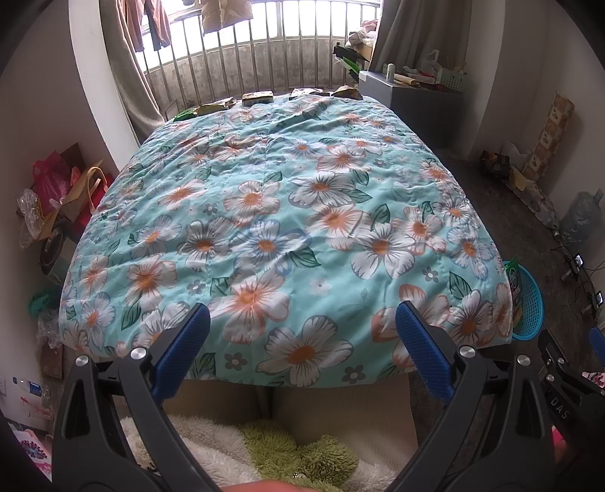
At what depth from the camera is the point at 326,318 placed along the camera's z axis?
169 millimetres

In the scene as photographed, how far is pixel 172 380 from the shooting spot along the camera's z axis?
6.1 cm

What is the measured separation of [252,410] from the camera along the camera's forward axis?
212 millimetres

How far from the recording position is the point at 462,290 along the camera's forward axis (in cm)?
18.2

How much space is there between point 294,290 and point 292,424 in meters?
0.147

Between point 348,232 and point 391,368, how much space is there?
133mm

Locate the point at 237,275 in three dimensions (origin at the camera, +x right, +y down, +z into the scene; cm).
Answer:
(-5.9, 3.0, 19.7)

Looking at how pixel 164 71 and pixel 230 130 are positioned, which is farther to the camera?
pixel 164 71

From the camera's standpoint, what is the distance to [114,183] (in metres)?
0.320

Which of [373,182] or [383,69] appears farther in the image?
[383,69]

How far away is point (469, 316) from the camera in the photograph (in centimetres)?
16.8

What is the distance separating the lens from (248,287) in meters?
0.188

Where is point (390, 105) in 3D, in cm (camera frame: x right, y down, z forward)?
(43.7, -68.7, 97.5)

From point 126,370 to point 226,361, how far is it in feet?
0.403

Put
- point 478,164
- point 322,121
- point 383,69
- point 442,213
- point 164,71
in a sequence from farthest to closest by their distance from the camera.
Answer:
1. point 164,71
2. point 478,164
3. point 383,69
4. point 322,121
5. point 442,213

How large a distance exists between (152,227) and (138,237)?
2.4 centimetres

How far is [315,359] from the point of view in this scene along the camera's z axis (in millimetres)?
165

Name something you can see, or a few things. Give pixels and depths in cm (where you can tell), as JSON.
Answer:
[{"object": "bed", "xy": [287, 227], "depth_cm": 22.8}, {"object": "barred window", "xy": [264, 57]}]
